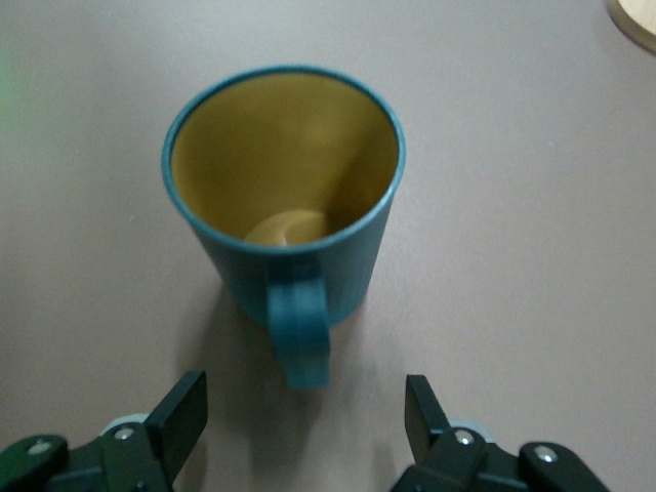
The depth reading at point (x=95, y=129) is 0.265 metres.
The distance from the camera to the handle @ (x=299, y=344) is 0.118 metres.
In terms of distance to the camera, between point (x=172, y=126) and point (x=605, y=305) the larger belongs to point (x=605, y=305).
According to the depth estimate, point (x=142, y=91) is 0.283 metres from the camera.
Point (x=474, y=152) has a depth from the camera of 0.260 metres.
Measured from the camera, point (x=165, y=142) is 0.130 metres away.
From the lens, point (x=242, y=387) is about 0.187 metres away.
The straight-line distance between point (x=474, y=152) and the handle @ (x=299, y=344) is 0.199 metres.
